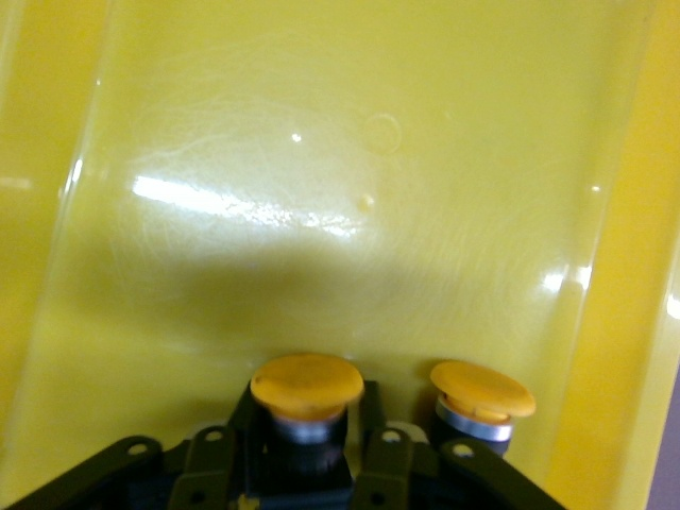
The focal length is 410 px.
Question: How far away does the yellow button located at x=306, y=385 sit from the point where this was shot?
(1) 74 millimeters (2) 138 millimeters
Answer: (2) 138 millimeters

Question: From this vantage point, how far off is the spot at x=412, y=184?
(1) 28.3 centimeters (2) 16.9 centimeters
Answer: (2) 16.9 centimeters

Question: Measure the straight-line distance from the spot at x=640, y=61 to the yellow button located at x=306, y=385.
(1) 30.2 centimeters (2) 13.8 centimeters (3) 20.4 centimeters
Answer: (3) 20.4 centimeters

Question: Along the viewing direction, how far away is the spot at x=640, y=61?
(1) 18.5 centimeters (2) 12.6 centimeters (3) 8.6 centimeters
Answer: (1) 18.5 centimeters

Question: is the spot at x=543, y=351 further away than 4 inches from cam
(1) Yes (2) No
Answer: (1) Yes

